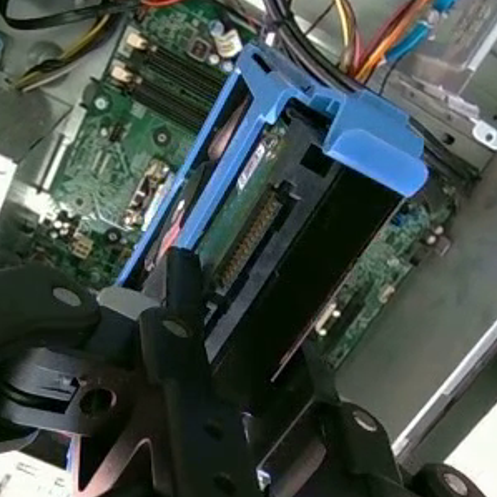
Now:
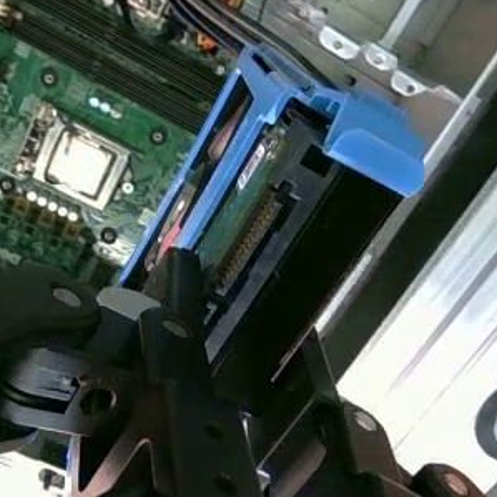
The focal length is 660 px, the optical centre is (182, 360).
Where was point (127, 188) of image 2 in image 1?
hidden
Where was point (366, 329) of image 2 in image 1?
[495, 394]
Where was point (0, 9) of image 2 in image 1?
[124, 75]
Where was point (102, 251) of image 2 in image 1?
hidden
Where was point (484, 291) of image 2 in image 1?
out of view
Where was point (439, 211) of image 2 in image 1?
out of view
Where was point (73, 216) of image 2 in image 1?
hidden
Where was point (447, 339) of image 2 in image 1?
out of view
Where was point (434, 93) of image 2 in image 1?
out of view
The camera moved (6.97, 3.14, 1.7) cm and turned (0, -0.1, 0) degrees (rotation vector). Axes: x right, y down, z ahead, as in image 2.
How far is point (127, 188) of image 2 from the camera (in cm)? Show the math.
In image 1: hidden, so can't triangulate
Depth: about 43.3 cm
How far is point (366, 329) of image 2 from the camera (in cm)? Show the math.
In image 1: (495, 394)
Lens distortion: small
Corrected for the turn = (495, 394) rotated by (0, 0.1, 0) degrees = (496, 394)
Parallax in x = 496 - 366 = 130 px
Pixels from centre = 496 - 182 = 314 px
Depth = (focal length * move right - pixels from centre * move ahead) / parallax = (660 * 6.97 - 314 * 1.7) / 130 = (4600.2 - 533.8) / 130 = 4066.4 / 130 = 31.3 cm
